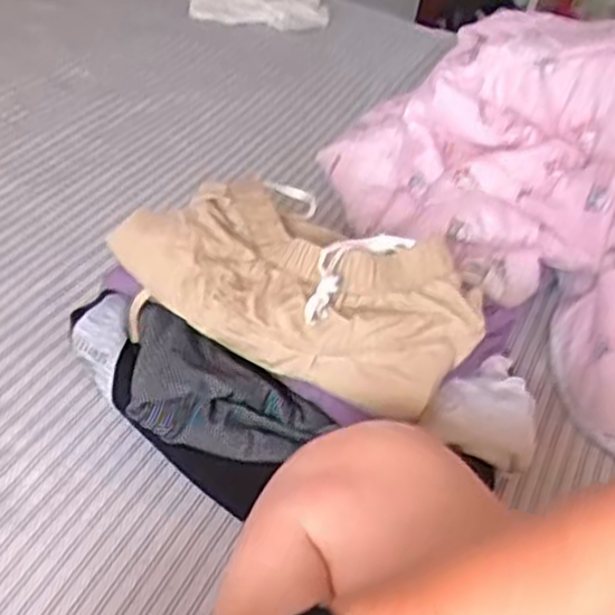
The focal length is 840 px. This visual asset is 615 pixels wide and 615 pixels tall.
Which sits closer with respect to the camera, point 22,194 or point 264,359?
point 264,359

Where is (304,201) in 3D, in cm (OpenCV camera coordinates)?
(-0.3, -9.0, 74.4)

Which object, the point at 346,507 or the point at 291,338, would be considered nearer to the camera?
the point at 346,507

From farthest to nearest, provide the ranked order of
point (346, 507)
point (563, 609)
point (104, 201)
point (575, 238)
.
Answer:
1. point (104, 201)
2. point (575, 238)
3. point (346, 507)
4. point (563, 609)

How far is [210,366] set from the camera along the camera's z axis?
1.987 ft

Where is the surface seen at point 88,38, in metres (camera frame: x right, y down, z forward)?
(-0.334, -0.406, 1.311)

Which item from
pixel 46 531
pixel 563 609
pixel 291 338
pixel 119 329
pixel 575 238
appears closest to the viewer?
pixel 563 609

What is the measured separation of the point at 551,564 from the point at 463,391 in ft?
1.051

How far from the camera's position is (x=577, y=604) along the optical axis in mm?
316

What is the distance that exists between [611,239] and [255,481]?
43.7cm

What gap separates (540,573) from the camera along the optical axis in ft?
1.066

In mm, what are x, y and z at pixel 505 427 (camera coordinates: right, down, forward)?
(149, 91, 638)

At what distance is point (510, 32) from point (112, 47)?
1.989ft

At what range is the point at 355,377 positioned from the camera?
0.594 metres

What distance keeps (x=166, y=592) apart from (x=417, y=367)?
23.0 cm

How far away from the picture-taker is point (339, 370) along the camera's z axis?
0.597m

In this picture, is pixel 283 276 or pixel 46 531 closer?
pixel 46 531

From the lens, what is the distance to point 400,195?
893mm

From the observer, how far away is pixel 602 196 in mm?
802

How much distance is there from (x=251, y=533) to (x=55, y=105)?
32.97 inches

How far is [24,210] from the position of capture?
88.3cm

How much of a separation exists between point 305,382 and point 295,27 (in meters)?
1.064

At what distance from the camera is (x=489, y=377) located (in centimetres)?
70.7
